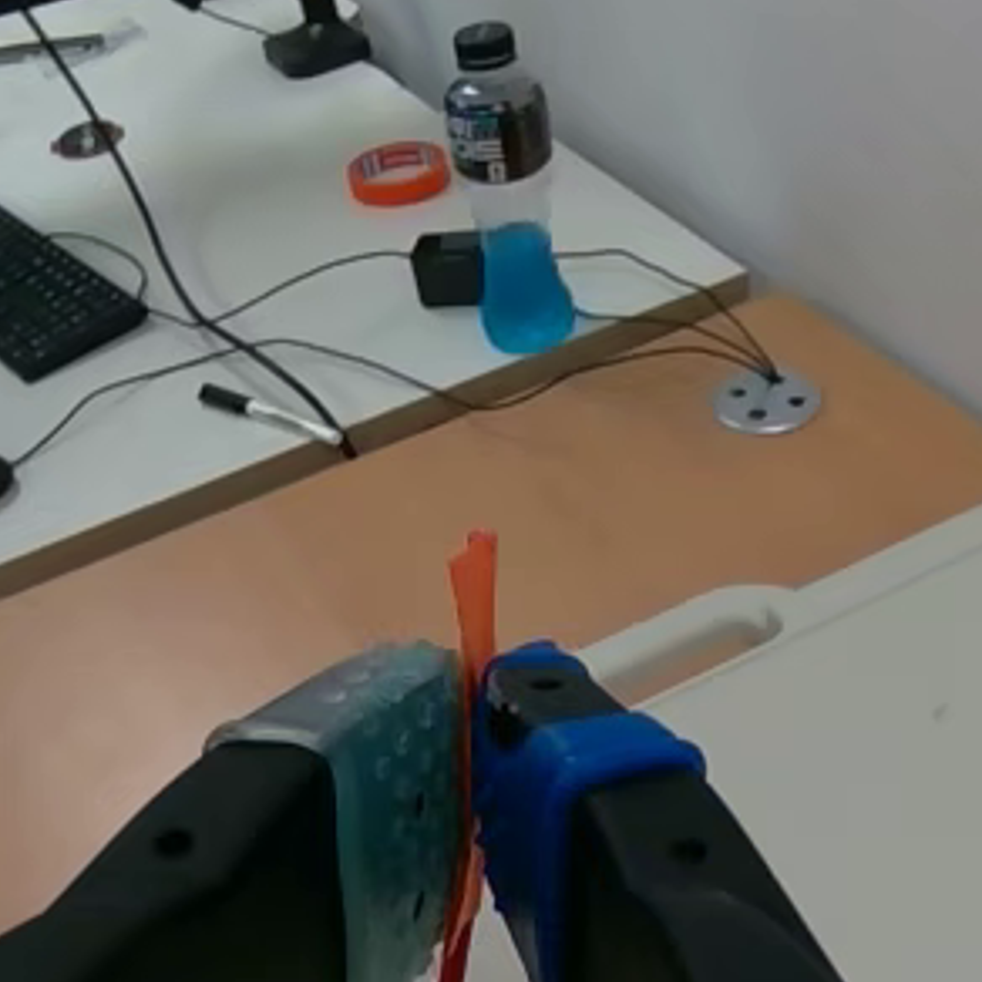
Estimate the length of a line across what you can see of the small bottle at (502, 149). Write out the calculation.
Real span ≈ 22.4 cm
Opposite edges: (486, 23), (528, 350)
Span in the image = √((528 − 486)² + (350 − 23)²) = 330 px
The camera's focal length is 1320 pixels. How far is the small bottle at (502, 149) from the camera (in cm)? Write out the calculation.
Depth = focal length × real span ÷ span in the image = 1320 × 22.4 ÷ 330 = 89.6 cm
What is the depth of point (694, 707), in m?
0.435
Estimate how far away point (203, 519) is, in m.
0.901
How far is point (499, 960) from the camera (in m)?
0.375
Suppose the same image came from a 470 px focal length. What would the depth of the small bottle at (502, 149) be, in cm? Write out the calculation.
Depth = focal length × real span ÷ span in the image = 470 × 22.4 ÷ 330 = 31.9 cm
